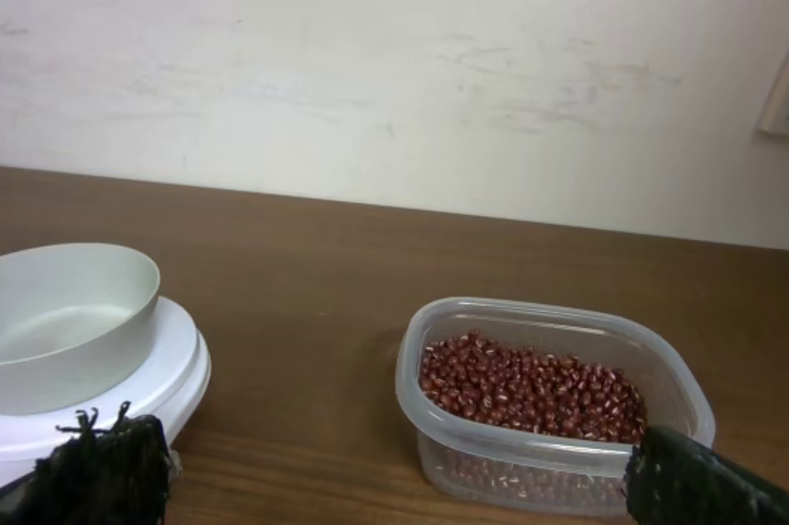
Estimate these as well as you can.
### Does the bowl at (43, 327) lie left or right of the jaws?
left

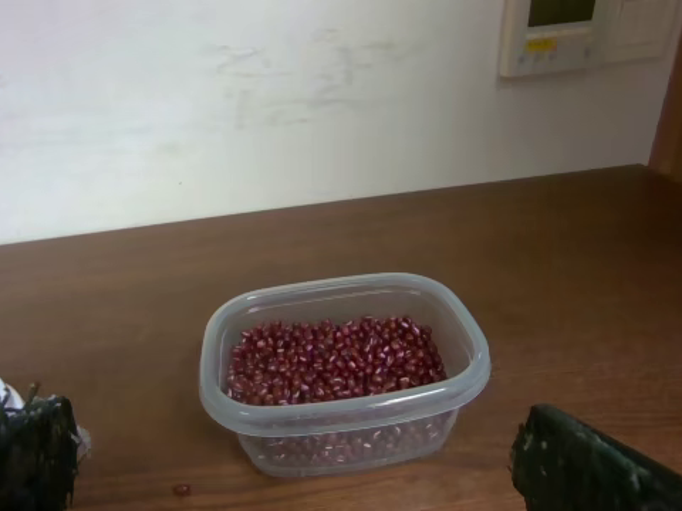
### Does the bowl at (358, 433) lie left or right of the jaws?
right

